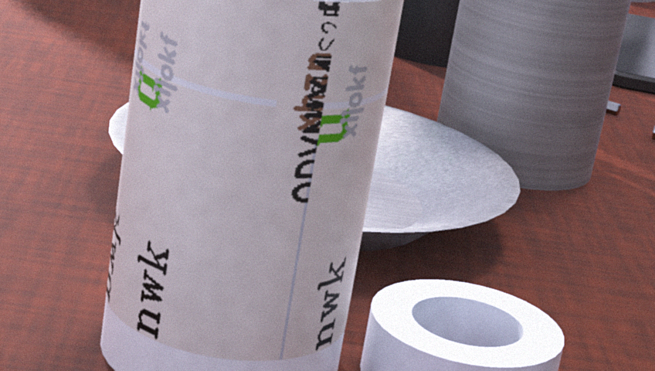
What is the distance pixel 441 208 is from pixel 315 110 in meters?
0.179

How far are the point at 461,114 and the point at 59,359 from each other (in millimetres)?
244

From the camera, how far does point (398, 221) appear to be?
1.785 feet

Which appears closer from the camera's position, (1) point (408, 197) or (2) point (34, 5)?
(1) point (408, 197)

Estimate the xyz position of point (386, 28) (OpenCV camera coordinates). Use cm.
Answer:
(1.5, -3.9, 38.8)

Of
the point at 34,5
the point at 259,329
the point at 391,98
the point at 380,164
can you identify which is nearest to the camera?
the point at 259,329

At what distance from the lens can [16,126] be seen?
586mm

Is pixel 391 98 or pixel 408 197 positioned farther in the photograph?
pixel 391 98

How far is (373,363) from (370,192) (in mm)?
145

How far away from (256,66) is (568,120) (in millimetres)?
256

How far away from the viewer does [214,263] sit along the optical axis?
1.285 ft

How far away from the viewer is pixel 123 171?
40.8 cm

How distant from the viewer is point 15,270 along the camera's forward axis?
1.531ft

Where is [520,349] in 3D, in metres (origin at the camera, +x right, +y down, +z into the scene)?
(0.052, 0.045, 0.424)

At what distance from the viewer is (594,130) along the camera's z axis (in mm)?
617

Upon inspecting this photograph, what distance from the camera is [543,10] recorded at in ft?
1.926

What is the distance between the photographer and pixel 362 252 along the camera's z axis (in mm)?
523

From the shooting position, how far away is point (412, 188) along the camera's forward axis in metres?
0.576

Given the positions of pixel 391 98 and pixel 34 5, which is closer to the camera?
pixel 391 98

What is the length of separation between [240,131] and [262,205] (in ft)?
0.065

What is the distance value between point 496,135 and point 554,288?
0.337 feet

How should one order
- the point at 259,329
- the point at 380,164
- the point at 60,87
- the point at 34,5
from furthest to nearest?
the point at 34,5 → the point at 60,87 → the point at 380,164 → the point at 259,329

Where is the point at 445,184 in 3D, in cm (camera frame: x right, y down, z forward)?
(4.3, 0.0, 57.2)
